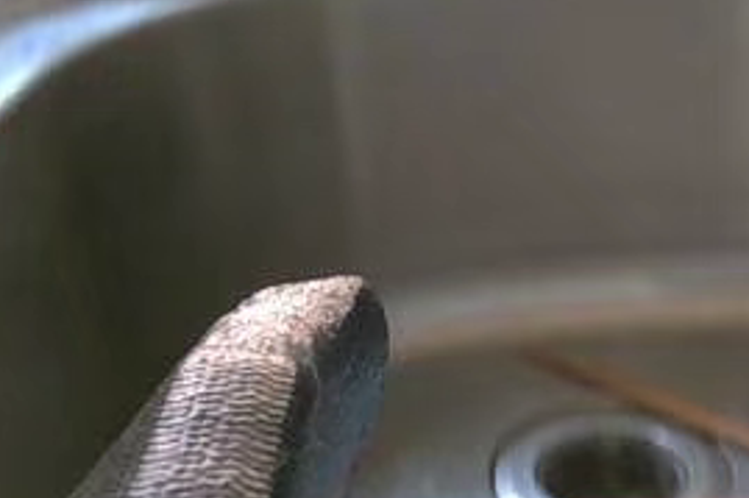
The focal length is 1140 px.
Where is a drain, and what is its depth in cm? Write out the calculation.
Pixel: (561, 471)
Edge pixels: (493, 479), (713, 450)
Size in the image = √((713 − 493)² + (479 − 450)²) = 222 px
Actual size ≈ 10.0 cm
Depth = focal length × actual size ÷ size in the image = 1140 × 10.0 ÷ 222 = 51.4 cm
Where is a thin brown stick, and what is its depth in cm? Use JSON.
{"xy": [580, 374], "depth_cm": 55.9}
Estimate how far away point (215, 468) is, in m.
0.066
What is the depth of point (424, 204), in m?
0.575
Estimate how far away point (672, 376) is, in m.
0.551
